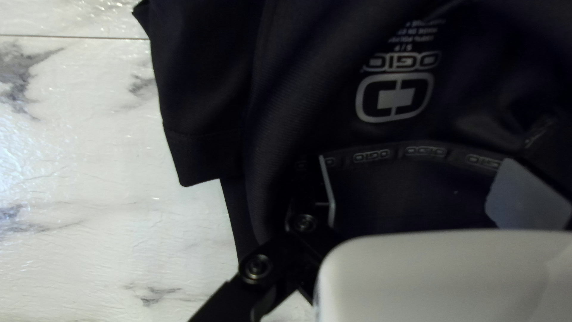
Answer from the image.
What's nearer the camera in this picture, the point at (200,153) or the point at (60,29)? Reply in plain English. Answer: It looks like the point at (200,153) is nearer.
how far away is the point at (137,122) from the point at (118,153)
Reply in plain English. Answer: My estimate is 2.8 centimeters.
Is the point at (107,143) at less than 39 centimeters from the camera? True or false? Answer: True.
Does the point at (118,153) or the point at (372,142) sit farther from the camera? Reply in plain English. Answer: The point at (118,153) is deeper.
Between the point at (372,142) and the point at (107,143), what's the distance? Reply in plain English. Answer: My estimate is 17.3 centimeters.
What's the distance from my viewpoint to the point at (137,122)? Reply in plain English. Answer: Somewhere near 20.6 centimeters.
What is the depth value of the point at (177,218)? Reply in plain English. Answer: It's roughly 23.0 centimeters from the lens.
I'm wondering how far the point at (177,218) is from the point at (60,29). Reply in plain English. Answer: I'd say 14.0 centimeters.
